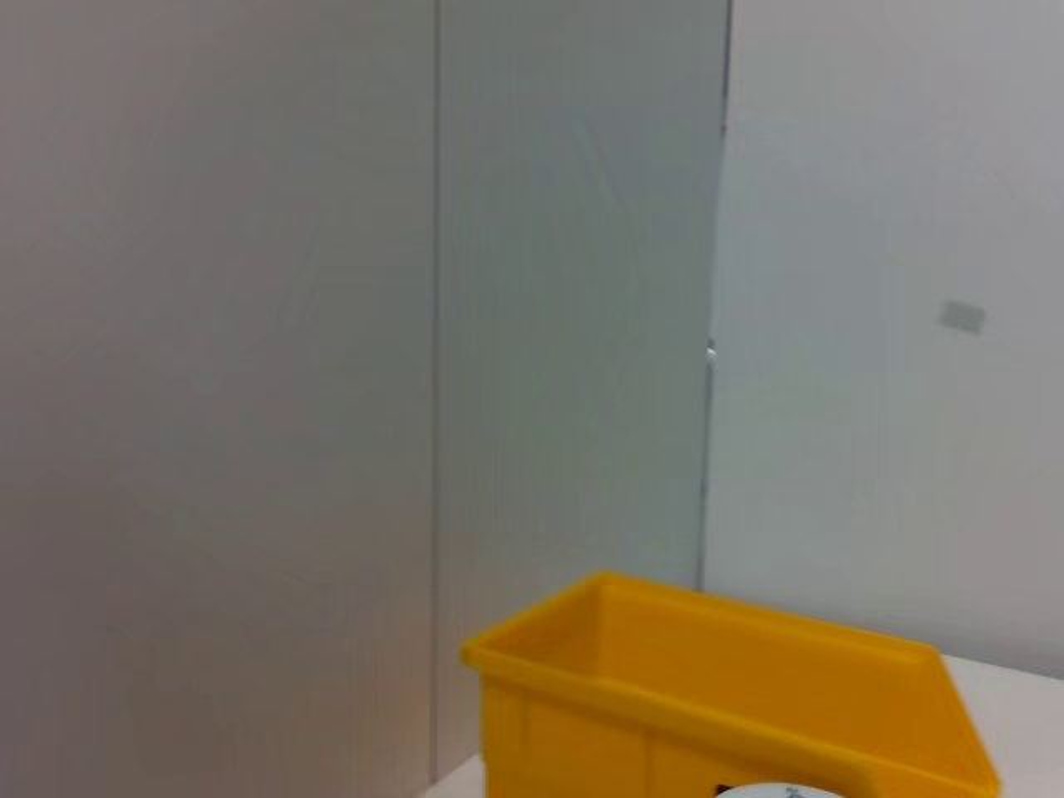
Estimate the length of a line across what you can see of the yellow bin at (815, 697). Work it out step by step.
Actual size ≈ 22.2 cm
Edges: (482, 686), (951, 686)
Apparent size = 951 - 482 = 469 px
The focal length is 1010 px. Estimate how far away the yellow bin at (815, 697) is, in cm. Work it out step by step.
Distance from the camera = focal length * actual size / apparent size = 1010 * 22.2 / 469 = 47.8 cm
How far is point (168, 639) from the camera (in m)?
0.413
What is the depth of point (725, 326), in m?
0.895
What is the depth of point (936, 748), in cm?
48.8
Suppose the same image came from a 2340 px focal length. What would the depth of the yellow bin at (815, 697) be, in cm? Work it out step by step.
Distance from the camera = focal length * actual size / apparent size = 2340 * 22.2 / 469 = 110.8 cm
